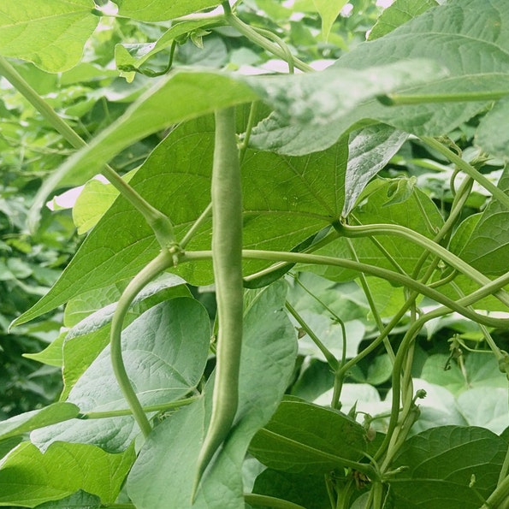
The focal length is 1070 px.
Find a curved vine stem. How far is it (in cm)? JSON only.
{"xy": [365, 269], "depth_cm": 42.4}
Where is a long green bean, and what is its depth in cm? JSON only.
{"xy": [227, 286], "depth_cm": 34.5}
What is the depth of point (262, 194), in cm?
43.9
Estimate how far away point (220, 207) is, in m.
0.35
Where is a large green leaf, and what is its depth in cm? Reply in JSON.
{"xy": [184, 199], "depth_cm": 43.4}
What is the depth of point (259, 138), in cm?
35.6
